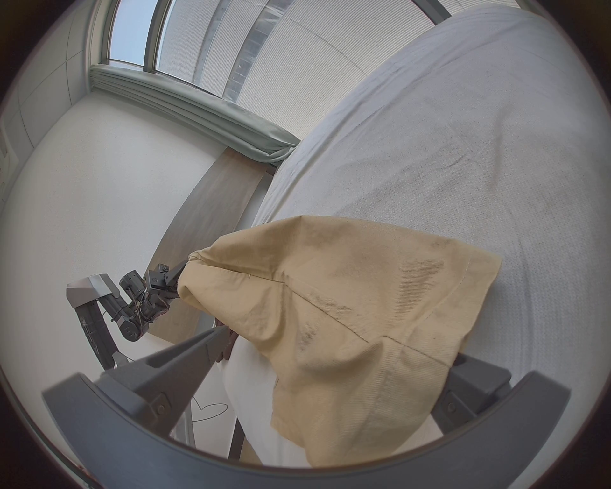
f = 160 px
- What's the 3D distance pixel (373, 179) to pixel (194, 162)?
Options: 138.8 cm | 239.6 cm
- 138.8 cm
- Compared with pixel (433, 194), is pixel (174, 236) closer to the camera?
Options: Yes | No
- No
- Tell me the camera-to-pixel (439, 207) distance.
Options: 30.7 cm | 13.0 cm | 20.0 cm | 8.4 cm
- 13.0 cm
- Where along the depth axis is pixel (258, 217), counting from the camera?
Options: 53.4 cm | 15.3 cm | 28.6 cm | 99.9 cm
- 99.9 cm
